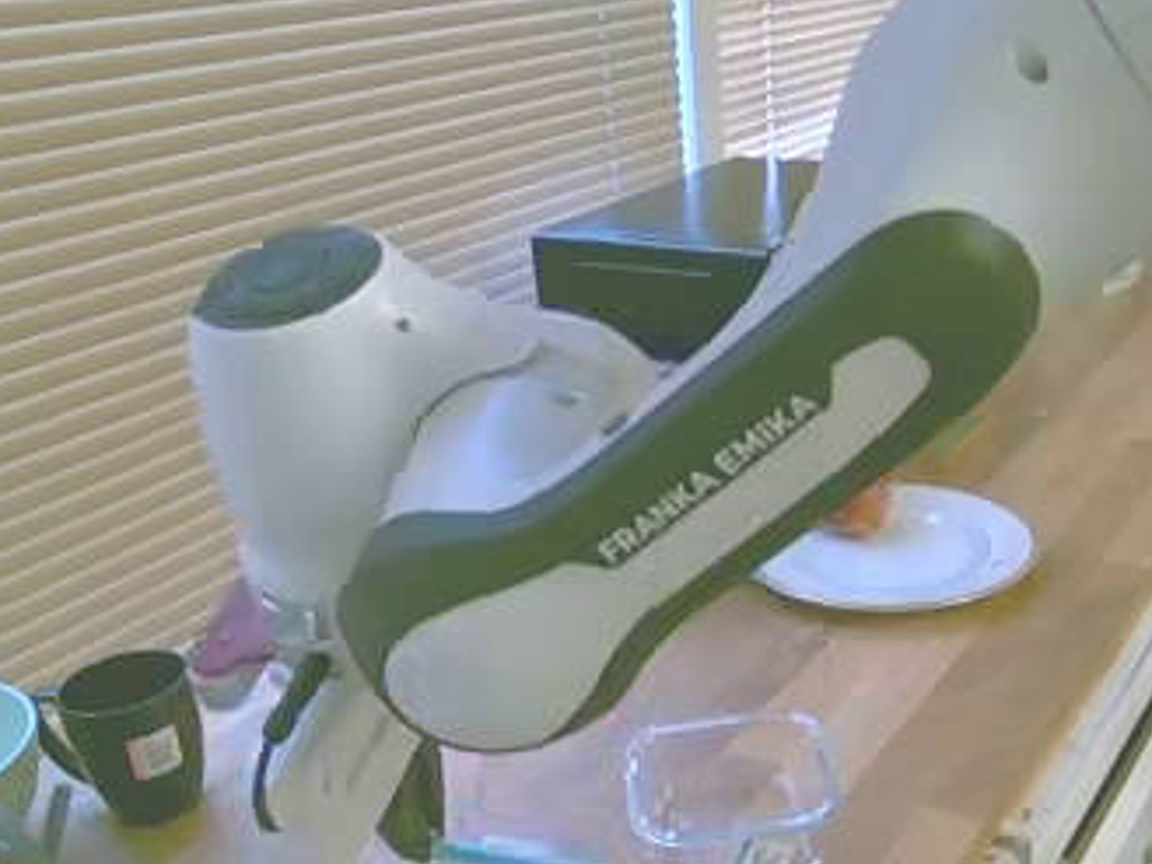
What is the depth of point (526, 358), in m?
0.506
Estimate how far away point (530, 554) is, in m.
0.428
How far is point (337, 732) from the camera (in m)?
0.572
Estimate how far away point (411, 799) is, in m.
0.683
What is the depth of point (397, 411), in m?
0.508
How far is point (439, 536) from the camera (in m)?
0.443
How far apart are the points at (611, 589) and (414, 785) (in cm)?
29.3
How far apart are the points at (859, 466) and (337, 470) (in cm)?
20.5
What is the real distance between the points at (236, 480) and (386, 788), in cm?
17.5
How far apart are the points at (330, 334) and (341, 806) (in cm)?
21.0
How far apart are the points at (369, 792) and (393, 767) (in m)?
0.025
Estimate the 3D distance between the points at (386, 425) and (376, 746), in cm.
16.8
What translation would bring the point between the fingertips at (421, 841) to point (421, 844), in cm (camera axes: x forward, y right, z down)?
-1.8, 0.4, -0.1
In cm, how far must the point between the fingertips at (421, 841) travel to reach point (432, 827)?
2.3
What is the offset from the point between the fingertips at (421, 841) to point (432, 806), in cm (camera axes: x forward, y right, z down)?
-2.4, 1.1, -2.3
